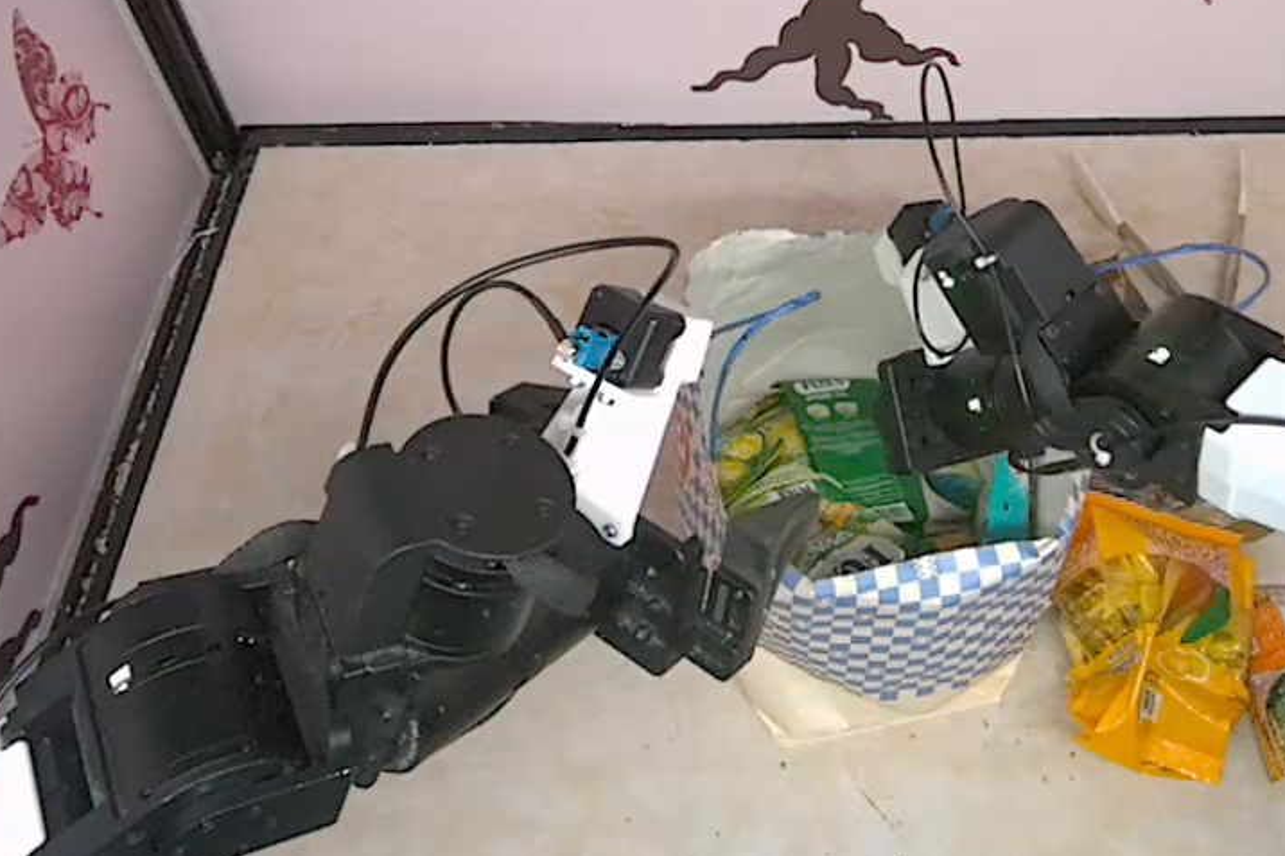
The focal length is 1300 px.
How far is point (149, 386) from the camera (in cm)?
113.1
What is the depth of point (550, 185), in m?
1.212
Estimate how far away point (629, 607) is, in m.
0.512
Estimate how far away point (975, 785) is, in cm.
86.6
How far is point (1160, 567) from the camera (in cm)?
84.7
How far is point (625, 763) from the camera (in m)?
0.873
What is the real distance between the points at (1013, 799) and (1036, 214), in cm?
45.1
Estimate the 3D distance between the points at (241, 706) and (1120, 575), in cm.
60.9
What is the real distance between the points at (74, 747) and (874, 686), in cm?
50.8
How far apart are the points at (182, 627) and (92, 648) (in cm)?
2.8
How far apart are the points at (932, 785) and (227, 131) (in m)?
0.870
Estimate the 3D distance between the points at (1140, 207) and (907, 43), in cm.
26.4
